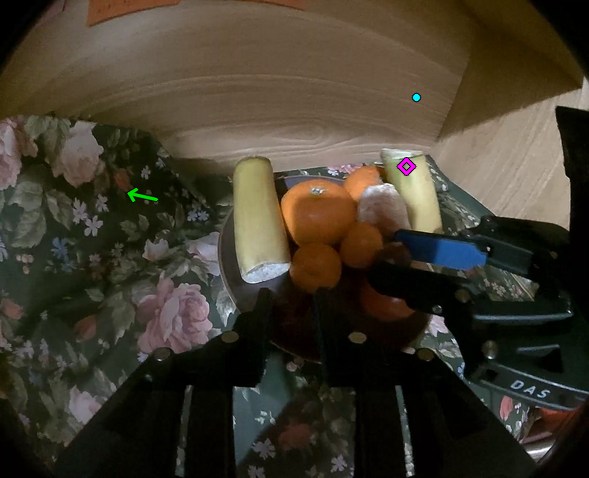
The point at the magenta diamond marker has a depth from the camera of 143 mm.
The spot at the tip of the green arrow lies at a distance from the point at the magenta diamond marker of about 211 mm.
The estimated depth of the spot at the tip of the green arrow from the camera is 140 mm.
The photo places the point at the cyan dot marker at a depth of 260 mm.
